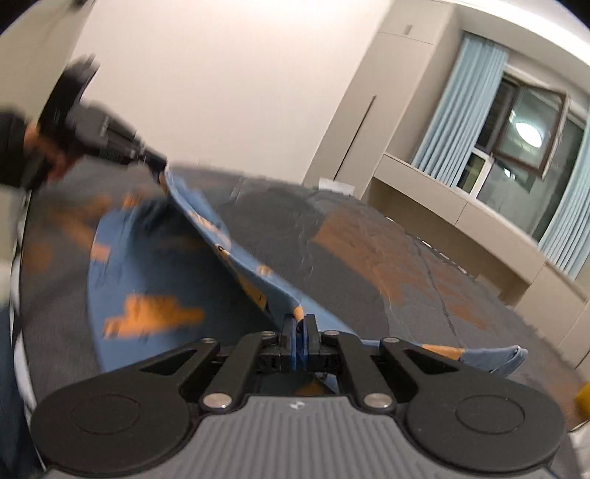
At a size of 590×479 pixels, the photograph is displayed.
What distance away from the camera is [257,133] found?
1.681 metres

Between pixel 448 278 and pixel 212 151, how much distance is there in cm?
146.9

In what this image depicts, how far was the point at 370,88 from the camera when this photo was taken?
1787 mm

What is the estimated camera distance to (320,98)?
71.50 inches

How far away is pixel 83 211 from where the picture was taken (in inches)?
11.57

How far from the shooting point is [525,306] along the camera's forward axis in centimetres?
127.6

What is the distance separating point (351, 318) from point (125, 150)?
15.07 inches

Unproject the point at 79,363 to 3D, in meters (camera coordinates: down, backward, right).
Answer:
(0.084, -0.147, -0.170)

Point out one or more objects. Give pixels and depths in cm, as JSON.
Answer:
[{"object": "pants", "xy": [148, 280], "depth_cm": 25.3}]

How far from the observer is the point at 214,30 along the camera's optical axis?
1051mm

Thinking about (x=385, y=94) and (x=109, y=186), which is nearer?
(x=109, y=186)

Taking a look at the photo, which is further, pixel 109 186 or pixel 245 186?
pixel 245 186

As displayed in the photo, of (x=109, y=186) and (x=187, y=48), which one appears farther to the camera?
(x=187, y=48)

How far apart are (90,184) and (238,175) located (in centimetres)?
51.1

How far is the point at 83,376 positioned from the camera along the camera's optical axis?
0.141 meters

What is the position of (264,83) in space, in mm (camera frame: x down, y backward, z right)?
(-1097, -1476, -213)

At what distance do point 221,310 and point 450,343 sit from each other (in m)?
0.425

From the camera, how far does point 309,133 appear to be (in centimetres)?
197.1
